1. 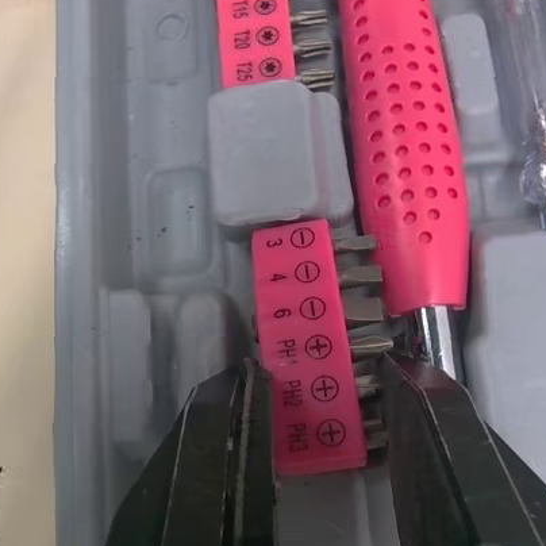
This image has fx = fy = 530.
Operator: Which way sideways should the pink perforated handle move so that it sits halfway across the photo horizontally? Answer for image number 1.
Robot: left
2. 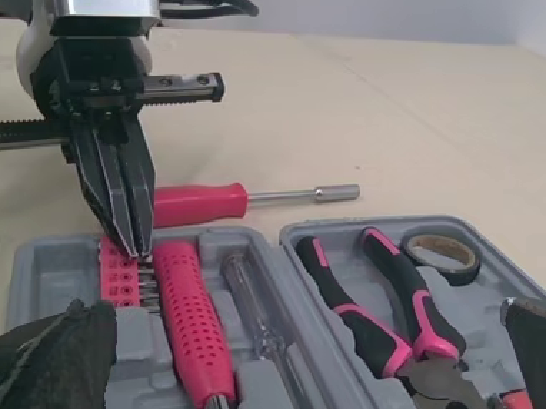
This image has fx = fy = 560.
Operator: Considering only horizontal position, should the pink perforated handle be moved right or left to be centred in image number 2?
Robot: right
